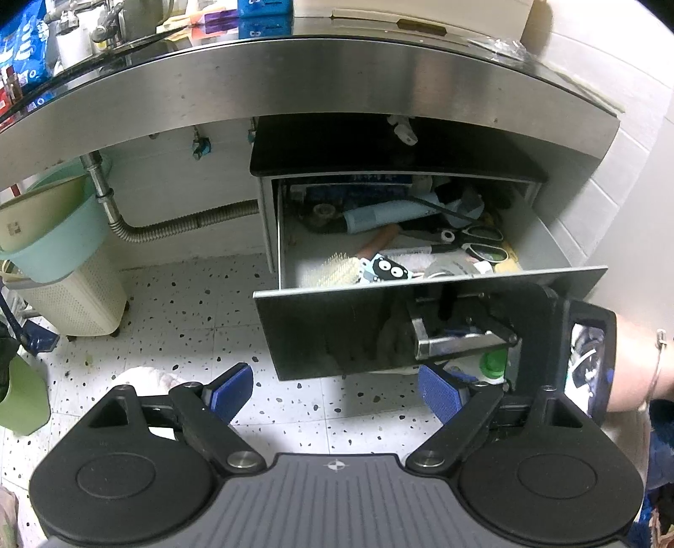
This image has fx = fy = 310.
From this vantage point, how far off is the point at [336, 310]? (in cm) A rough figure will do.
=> 28cm
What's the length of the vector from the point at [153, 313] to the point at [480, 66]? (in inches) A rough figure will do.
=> 40in
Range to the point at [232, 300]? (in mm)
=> 939mm
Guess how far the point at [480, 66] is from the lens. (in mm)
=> 207mm
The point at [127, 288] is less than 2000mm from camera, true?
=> yep
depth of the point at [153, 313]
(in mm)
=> 888mm
